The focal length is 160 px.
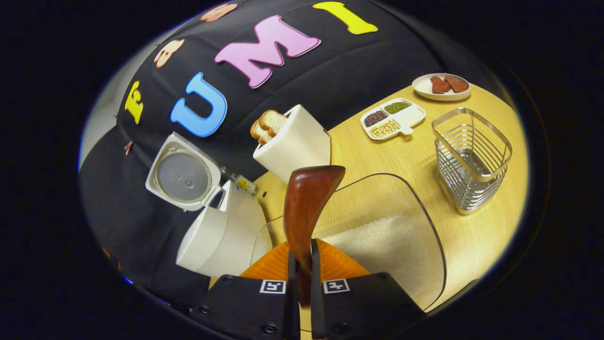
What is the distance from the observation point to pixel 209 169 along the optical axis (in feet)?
1.327

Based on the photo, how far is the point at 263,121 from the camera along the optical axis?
1.041 feet

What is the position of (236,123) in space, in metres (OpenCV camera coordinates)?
(-0.299, -0.253, 0.603)

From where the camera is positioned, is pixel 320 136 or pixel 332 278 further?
pixel 320 136

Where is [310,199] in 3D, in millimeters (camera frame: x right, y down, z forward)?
(4, 17, 84)

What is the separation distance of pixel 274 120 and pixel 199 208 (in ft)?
1.485

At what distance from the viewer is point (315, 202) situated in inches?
3.35

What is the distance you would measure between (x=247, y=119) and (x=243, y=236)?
1.787ft

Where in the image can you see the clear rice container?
[377,236]

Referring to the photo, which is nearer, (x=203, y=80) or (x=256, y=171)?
(x=203, y=80)

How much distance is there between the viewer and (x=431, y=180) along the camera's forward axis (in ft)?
0.564

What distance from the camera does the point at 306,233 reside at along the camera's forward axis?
0.303 feet

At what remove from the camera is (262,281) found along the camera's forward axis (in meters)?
0.062

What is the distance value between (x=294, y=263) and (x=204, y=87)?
767mm

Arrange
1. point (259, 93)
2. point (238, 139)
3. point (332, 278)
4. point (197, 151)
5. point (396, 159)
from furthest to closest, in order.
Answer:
point (238, 139), point (259, 93), point (197, 151), point (396, 159), point (332, 278)

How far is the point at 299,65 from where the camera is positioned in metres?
0.421

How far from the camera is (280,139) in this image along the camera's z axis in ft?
0.957

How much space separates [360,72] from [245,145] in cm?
62.3

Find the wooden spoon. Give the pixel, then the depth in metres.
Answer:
[309, 203], 0.085 metres
